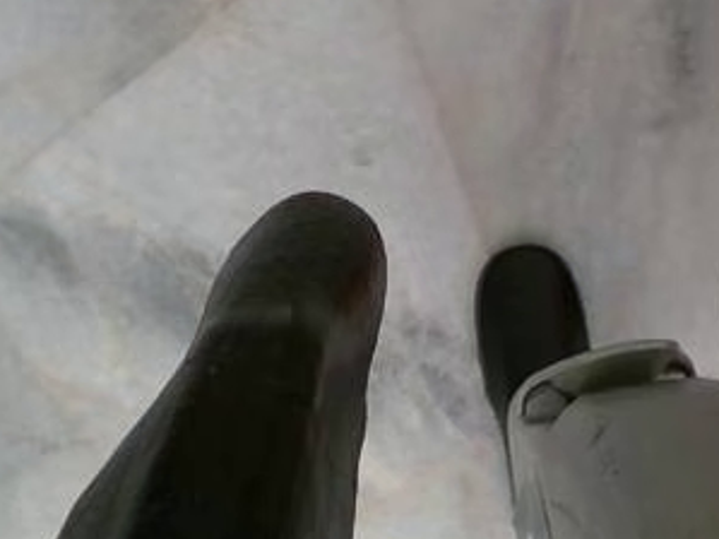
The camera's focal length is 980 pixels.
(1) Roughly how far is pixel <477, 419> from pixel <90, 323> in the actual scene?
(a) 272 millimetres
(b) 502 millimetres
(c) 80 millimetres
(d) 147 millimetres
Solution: (a) 272 millimetres
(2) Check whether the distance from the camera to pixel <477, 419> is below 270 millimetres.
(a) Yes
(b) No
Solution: (b) No
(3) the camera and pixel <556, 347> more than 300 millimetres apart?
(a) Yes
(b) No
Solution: (a) Yes
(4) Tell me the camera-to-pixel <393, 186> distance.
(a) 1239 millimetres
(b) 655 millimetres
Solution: (b) 655 millimetres
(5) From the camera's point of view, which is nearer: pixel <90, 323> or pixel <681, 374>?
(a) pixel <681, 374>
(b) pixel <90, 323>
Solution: (a) pixel <681, 374>
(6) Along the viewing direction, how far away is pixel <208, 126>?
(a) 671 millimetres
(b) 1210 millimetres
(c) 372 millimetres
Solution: (a) 671 millimetres
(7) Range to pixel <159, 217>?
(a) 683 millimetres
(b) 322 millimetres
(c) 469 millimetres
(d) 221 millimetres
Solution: (a) 683 millimetres
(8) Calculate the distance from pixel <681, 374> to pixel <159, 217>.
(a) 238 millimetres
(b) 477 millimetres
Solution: (b) 477 millimetres
